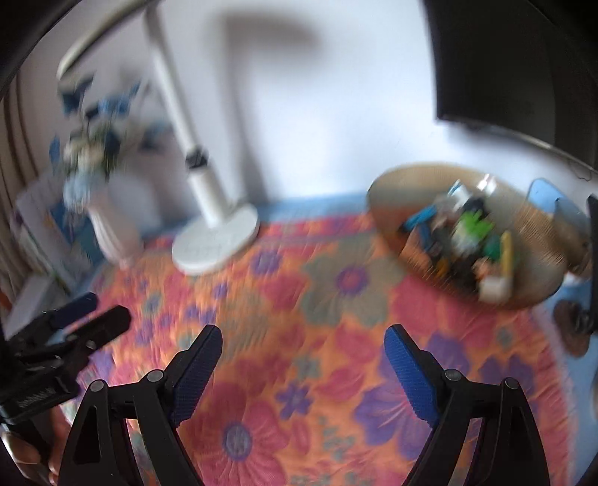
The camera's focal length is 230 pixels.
From where the picture was taken, pixel <256, 271> is about 28.9 cm away.
Pixel <450, 304> appears at a camera distance of 20.1 cm.
The depth gap between the flowered bench cloth @ <336, 336> and the farther pixel <178, 296> is 7.2 cm.
The distance from the camera to pixel <198, 233> is 35.4 cm.
In this photo, of pixel <261, 377> and pixel <295, 136>, the one closer to the camera is pixel <261, 377>.
Measured from the camera, pixel <286, 374> is 18.8 cm away.
The real-world distance between pixel <450, 304> and pixel <295, 136> is approximately 33.5 cm.
